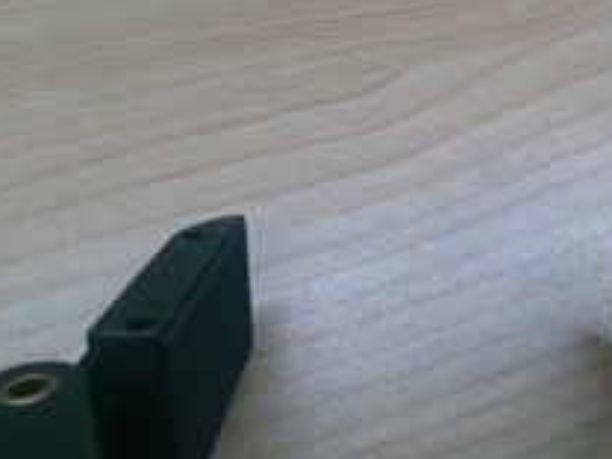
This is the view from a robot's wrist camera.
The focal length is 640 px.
**What's the depth of the spot at pixel <72, 381> in this frame?**
Estimated at 2.7 in.

**What's the depth of the spot at pixel <333, 331> in this frame?**
Estimated at 4.4 in.

**What's the depth of the spot at pixel <175, 104> in this frame?**
Estimated at 5.4 in.

**What's the depth of the spot at pixel <310, 386> in this frame?**
Estimated at 4.2 in.

**What's the depth of the spot at pixel <513, 169> in this frame?**
Estimated at 4.9 in.

**What's the depth of the spot at pixel <222, 36> in this frame?**
Estimated at 5.8 in.

